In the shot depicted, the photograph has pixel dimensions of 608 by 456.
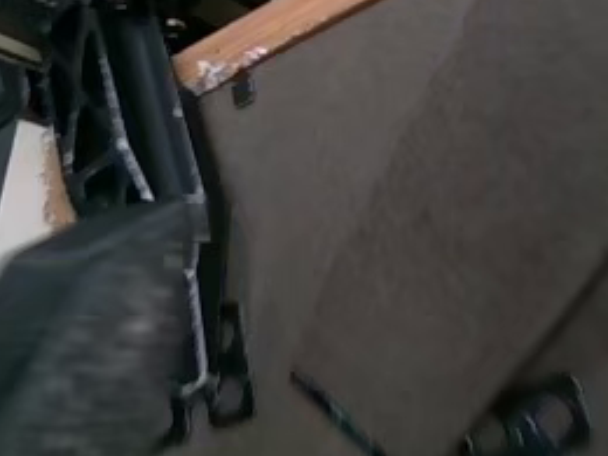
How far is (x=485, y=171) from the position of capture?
122 mm

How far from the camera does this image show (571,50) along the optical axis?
0.12m

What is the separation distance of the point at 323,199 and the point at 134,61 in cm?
4.3

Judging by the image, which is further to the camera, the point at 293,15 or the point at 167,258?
the point at 293,15

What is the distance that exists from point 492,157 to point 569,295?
2.1 centimetres

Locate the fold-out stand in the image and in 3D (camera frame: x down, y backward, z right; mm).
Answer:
(604, 85), at (-18, -112, 38)

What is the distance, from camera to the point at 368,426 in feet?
0.42

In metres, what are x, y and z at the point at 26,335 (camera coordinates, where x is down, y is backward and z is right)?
(0.008, -0.073, -0.020)

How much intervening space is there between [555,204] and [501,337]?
0.02 meters

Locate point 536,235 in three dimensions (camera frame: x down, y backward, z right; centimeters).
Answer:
(0.1, -11.6, 3.0)

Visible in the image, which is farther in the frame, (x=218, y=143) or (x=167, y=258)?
(x=218, y=143)

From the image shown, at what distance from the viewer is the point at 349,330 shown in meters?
0.13

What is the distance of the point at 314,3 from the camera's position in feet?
0.50

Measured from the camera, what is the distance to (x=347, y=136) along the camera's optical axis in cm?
14.4

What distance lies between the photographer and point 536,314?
0.12m

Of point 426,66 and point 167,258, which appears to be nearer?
point 167,258

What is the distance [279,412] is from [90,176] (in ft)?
0.16

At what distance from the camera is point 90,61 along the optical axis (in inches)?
6.36
